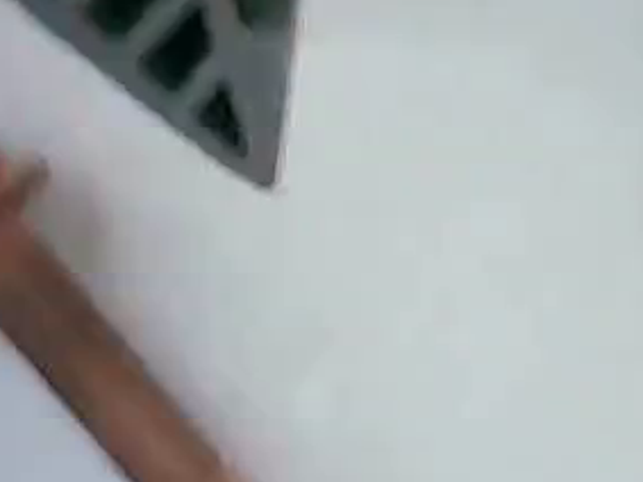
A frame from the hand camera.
Is pixel (14,326) at less than 100 millimetres from the camera? Write 1 for yes and 0 for no.
Answer:
0
In this image, is pixel (403,233) over 300 millimetres away from the camera? Write 1 for yes and 0 for no.
Answer:
0
What depth does the camera see the loose bolt @ (114,401) at, in millimetres?
Answer:
209 millimetres
How much distance separates the camera from pixel (394,480), in millimetres?
Answer:
228 millimetres
Say the depth of pixel (557,337). (Unit: millimetres)
Answer:
238 millimetres
How much distance separates the camera from pixel (326,296), in millimetres?
Answer:
240 millimetres
If you stretched a string from the loose bolt @ (114,401) straight to pixel (557,337), how long would it be, in millimetres?
Answer:
102 millimetres
Let me know the depth of pixel (76,85). (Unit: millimetres)
Answer:
253 millimetres
